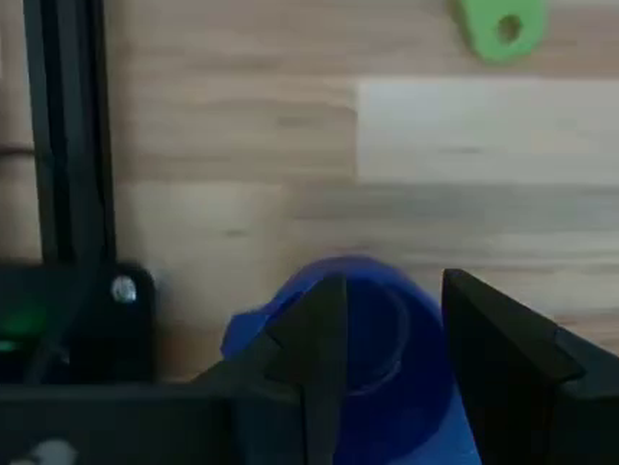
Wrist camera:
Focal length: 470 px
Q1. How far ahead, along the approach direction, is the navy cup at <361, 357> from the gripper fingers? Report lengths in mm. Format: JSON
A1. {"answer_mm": 54}

